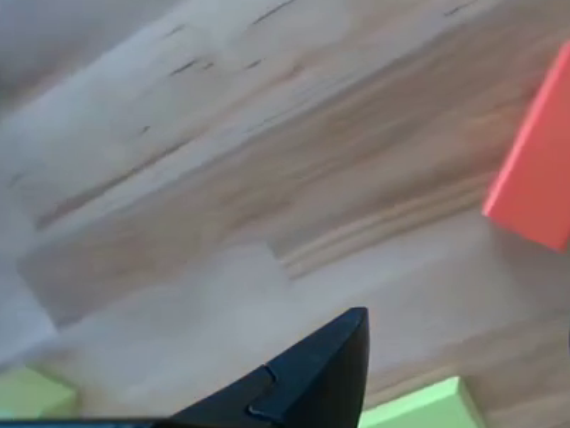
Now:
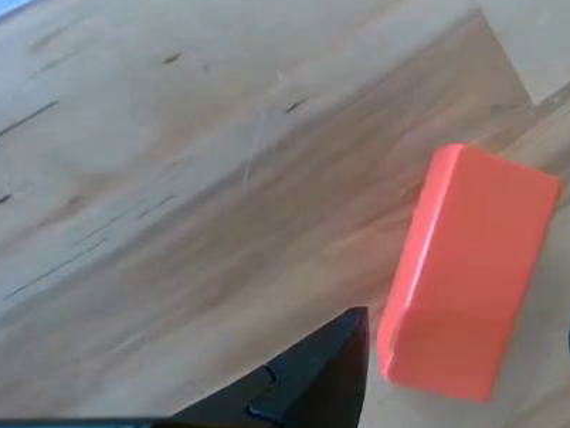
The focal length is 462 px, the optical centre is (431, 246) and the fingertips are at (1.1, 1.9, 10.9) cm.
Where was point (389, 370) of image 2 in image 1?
[488, 213]
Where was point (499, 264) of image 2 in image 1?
out of view
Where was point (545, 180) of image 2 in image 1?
out of view
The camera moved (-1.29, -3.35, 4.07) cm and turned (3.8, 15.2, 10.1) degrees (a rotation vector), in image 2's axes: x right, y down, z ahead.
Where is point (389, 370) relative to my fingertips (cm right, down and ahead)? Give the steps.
Match in image 1: (488, 213)
Lens distortion: small
Corrected for the turn = (488, 213) rotated by (-3.8, -15.2, -10.1) degrees = (361, 245)
Disparity in y = 245 - 370 = -125 px
Pixels from centre = 245 - 246 = -1 px
Depth = (focal length * move down - pixels from centre * move ahead) / disparity = (462 * (-3.35) - (-1) * 4.07) / (-125) = (-1547.7 - (-4.07)) / (-125) = -1543.63 / (-125) = 12.3 cm
Right of the camera = (x - centre x) * depth / focal length = (389 - 431) * 12.3 / 462 = -1.1 cm
Down from the camera = (y - centre y) * depth / focal length = (370 - 246) * 12.3 / 462 = 3.3 cm
Offset = (right, down, depth) - fingertips = (-1.1, 3.3, 12.3) - (1.1, 1.9, 10.9) = (-2.2, 1.4, 1.4) cm
Between the fingers? no
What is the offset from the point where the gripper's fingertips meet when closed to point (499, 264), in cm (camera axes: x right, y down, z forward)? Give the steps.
Match in image 1: out of view, so can't triangulate
Estimated depth: about 11.9 cm
Right of the camera = (x - centre x) * depth / focal length = (499 - 431) * 11.9 / 462 = 1.8 cm
Down from the camera = (y - centre y) * depth / focal length = (264 - 246) * 11.9 / 462 = 0.5 cm
Offset = (right, down, depth) - fingertips = (1.8, 0.5, 11.9) - (1.1, 1.9, 10.9) = (0.7, -1.4, 1.0) cm
Between the fingers? maybe
